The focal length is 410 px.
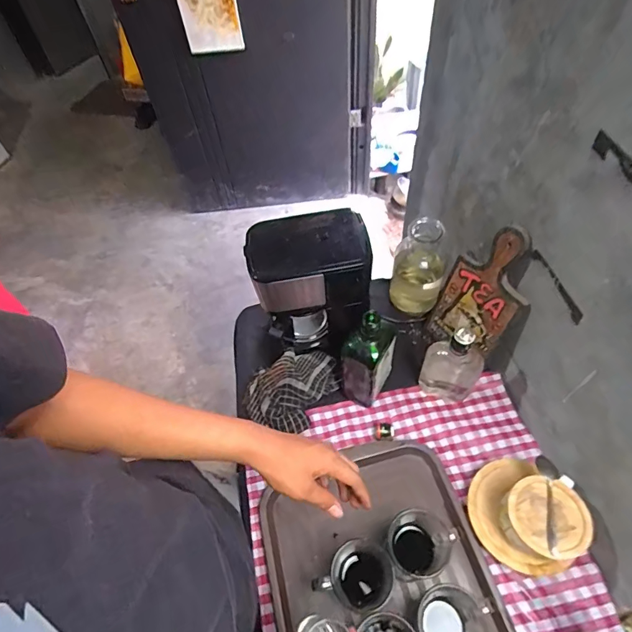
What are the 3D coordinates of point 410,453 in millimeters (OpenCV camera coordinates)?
(162, 234, 700)

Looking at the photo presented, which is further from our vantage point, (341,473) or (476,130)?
(476,130)

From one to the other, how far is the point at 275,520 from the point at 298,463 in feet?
0.893

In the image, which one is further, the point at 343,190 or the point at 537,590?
the point at 343,190

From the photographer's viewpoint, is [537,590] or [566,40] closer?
[566,40]

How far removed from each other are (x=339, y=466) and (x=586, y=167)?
1.479 ft

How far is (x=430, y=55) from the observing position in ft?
2.736

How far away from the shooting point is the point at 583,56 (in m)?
0.459

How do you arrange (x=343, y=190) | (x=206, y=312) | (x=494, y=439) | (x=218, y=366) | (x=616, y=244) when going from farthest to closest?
1. (x=343, y=190)
2. (x=206, y=312)
3. (x=218, y=366)
4. (x=494, y=439)
5. (x=616, y=244)

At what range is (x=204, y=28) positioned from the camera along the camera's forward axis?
1707 millimetres

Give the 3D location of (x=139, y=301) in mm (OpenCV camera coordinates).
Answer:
(-858, -71, 1993)

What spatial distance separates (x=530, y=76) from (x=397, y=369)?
0.547 metres

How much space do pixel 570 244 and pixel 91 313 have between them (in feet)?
6.391

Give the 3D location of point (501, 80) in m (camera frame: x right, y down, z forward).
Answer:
(0.283, -0.359, 0.627)

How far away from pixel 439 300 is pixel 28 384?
66.7 cm

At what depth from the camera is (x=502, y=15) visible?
0.591 m

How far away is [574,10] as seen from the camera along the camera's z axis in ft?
1.518

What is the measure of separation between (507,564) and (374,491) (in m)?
0.208

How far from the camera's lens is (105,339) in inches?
70.99

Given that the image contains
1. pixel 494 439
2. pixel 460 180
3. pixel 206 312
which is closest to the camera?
pixel 494 439

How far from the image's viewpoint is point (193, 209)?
2426mm

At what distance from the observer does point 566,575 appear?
58.9 cm

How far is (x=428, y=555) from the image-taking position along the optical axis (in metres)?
0.527
